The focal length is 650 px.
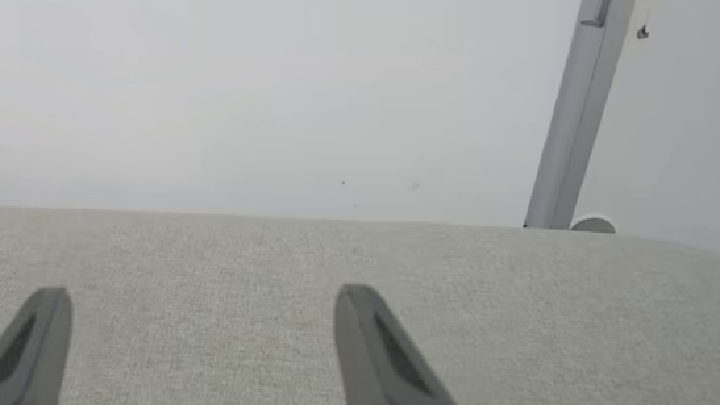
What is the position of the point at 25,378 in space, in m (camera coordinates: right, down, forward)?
(-0.043, 0.023, 0.078)

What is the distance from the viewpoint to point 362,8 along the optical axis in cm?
54.4

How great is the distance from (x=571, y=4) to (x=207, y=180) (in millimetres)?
335

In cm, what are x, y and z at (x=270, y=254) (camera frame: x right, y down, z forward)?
(-5.2, 3.1, 38.4)

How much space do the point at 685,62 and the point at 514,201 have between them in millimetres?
184

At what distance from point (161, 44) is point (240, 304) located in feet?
0.956

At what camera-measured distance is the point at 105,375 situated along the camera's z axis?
0.276 metres

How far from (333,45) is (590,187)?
0.297 meters

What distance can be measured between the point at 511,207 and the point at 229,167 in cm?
26.2

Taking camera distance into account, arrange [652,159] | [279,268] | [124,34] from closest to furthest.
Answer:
1. [279,268]
2. [124,34]
3. [652,159]

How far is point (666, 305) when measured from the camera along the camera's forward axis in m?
0.401

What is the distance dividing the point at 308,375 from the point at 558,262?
19.0 cm

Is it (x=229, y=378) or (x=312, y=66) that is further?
(x=312, y=66)

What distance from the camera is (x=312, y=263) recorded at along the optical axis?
38.2cm

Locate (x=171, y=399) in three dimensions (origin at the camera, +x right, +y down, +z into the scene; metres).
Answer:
(-0.080, 0.085, 0.272)

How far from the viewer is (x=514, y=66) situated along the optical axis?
58.8 centimetres

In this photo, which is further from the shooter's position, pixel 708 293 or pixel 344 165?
pixel 344 165

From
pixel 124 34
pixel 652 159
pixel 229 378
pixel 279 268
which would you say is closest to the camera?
pixel 229 378

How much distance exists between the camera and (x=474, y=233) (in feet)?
1.444

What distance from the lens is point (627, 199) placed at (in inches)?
27.90

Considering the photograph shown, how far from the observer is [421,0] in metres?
0.549

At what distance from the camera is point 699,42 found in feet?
2.086

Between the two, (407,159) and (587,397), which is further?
(407,159)
